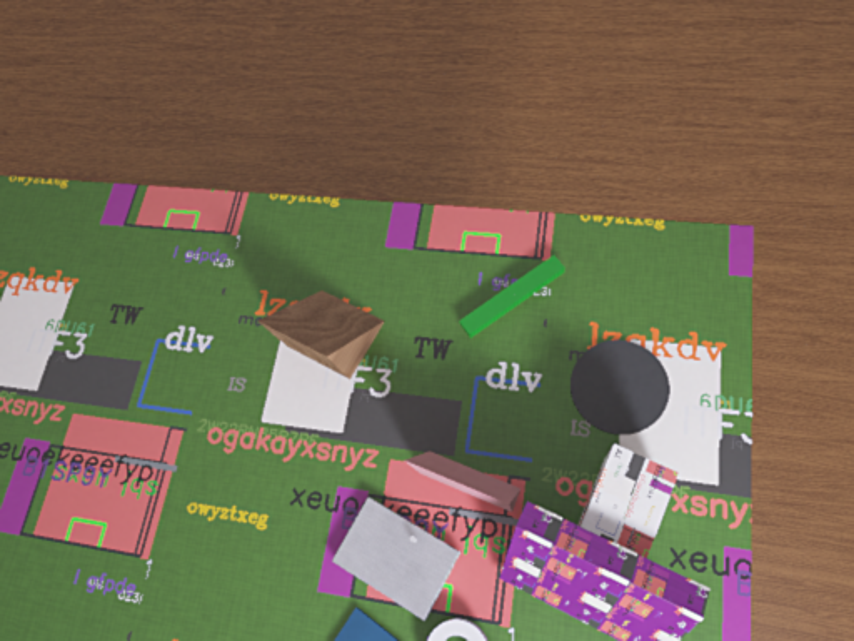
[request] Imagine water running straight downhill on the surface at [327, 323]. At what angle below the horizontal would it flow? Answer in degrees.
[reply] 49
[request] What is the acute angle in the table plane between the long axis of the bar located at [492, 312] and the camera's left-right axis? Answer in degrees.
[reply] 34
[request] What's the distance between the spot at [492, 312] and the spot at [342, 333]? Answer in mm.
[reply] 154
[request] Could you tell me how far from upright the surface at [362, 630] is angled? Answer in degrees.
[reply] 90
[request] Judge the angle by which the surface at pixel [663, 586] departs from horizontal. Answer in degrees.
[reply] 23
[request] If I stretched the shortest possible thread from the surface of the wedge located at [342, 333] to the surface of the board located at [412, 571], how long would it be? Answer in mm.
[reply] 123
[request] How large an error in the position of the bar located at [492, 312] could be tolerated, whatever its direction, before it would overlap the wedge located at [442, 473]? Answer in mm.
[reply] 123
